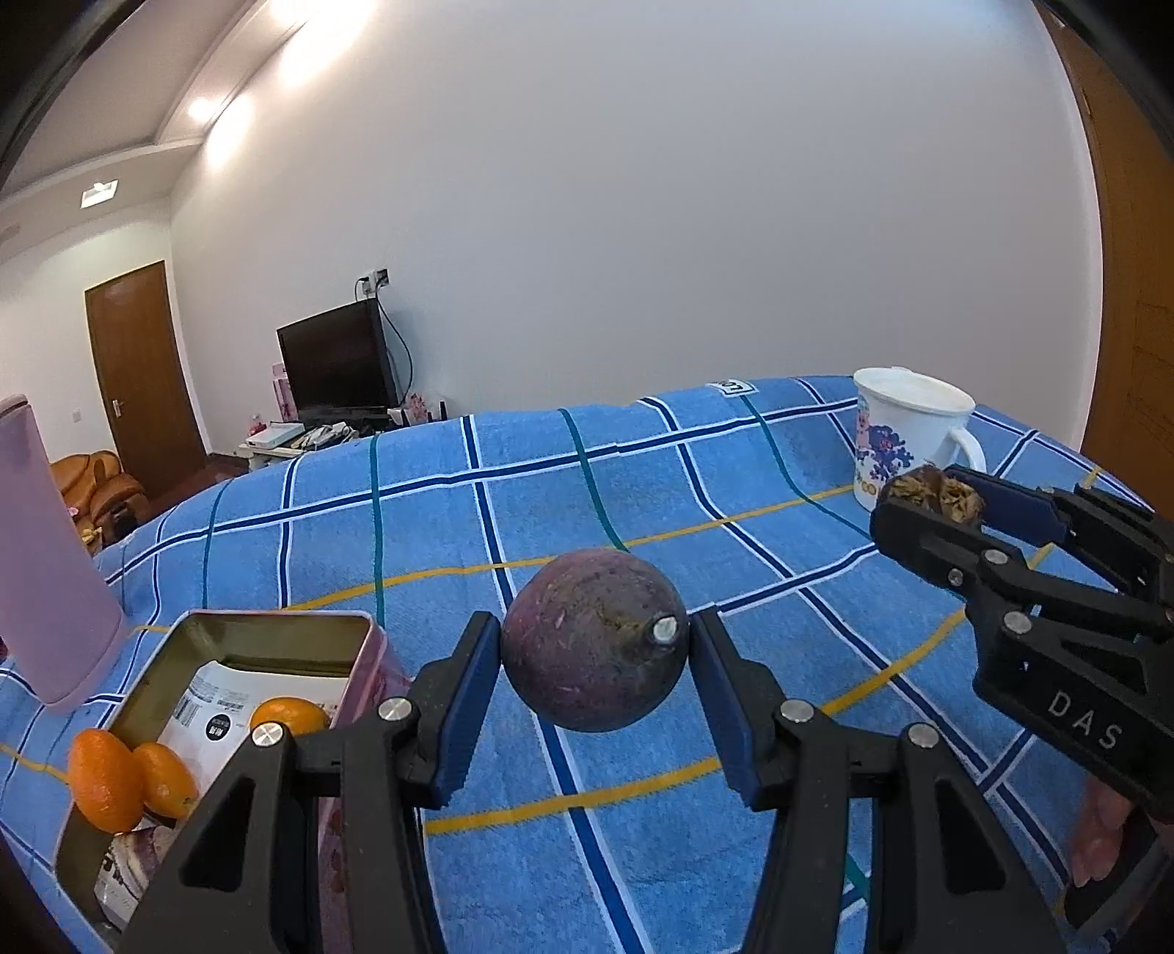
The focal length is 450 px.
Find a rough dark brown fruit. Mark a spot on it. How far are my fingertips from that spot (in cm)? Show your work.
Where the fingertips would meet: at (591, 623), depth ≈ 13.1 cm
Rough dark brown fruit: at (596, 634), depth ≈ 10.0 cm
Forward = object depth - fingertip depth = 10.0 - 13.1 = -3.1 cm
Right of the fingertips ≈ 0.1 cm
Down from the fingertips ≈ -0.6 cm
Distance = √(forward² + right² + down²) = √((-3.1)² + 0.1² + (-0.6)²) = 3.2 cm
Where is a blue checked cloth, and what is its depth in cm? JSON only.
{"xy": [483, 494], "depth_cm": 31.0}
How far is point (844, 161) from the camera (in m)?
0.764
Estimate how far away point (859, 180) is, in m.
0.776
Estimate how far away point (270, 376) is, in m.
2.106
